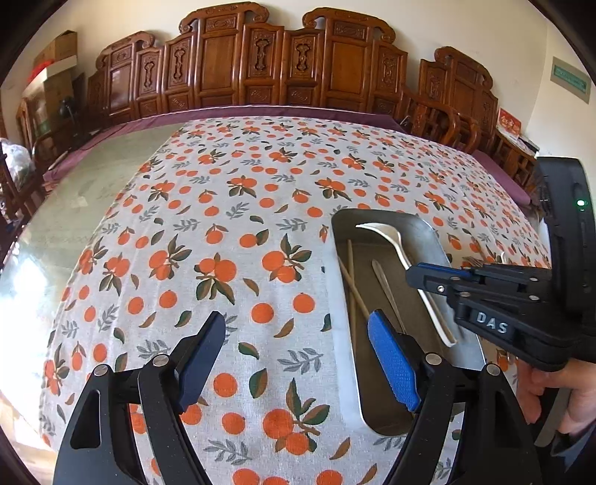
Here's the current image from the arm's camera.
Q1. Depth estimate for pixel (431, 180), please.
(1) 10 inches (2) 16 inches
A1. 2

Q2. Of pixel (168, 372) and pixel (289, 257), which lies nearer to the camera?
(1) pixel (289, 257) (2) pixel (168, 372)
A2. 2

Q3. How much farther from the camera is pixel (365, 128) than pixel (257, 173)?
(1) 34 inches (2) 4 inches (3) 8 inches (4) 17 inches
A3. 3

